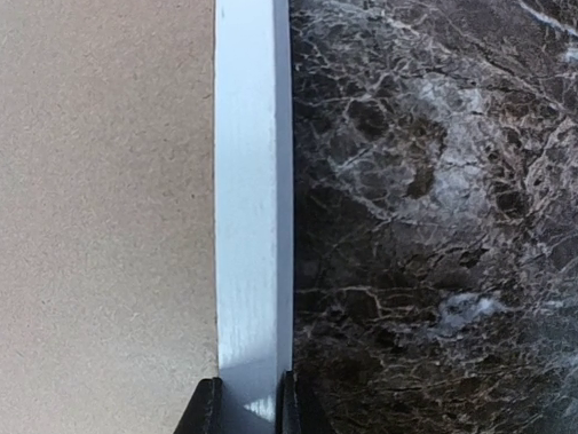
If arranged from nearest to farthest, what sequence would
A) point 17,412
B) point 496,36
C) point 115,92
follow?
1. point 496,36
2. point 115,92
3. point 17,412

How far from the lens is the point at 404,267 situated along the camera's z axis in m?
0.094

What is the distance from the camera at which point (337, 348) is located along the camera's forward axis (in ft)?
0.327

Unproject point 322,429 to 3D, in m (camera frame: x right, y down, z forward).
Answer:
(0.007, 0.041, 0.068)

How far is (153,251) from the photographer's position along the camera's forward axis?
0.342 ft

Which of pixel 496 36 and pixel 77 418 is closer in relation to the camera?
pixel 496 36

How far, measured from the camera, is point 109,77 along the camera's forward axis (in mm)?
105

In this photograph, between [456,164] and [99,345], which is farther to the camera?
[99,345]

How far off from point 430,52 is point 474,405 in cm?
9.2

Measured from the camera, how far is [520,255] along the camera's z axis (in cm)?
8.5

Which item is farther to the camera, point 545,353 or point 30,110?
point 30,110

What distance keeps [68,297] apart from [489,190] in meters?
0.128

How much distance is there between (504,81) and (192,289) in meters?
0.096

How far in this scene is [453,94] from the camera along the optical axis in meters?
0.087

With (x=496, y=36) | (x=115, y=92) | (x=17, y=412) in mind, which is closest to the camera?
(x=496, y=36)

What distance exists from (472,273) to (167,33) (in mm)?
104

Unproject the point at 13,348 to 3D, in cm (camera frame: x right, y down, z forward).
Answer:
(-10.9, 5.5, 12.4)

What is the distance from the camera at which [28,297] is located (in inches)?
4.69

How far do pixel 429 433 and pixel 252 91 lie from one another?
0.332 ft

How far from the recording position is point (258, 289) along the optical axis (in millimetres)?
87

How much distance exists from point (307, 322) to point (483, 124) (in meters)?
0.067

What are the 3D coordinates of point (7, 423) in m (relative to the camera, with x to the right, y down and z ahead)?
(-0.127, 0.099, 0.132)

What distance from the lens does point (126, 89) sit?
0.341 feet
